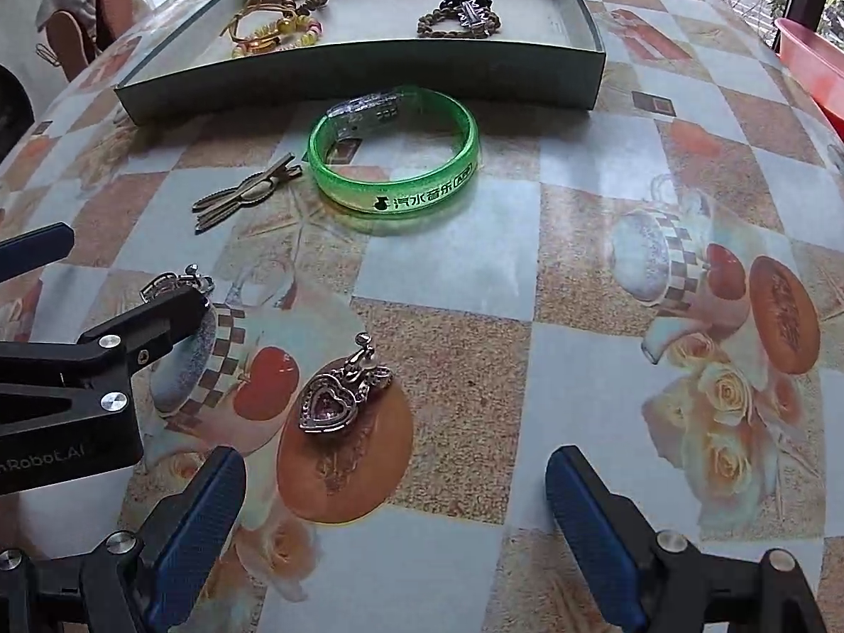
the heart pendant at <328, 408> how wide
1.8 centimeters
Looking at this photo, what's the depth of the heart pendant at <328, 408>?
13.1 centimeters
The tray at <545, 55> is how far from the heart pendant at <328, 408>?
17.9 centimeters
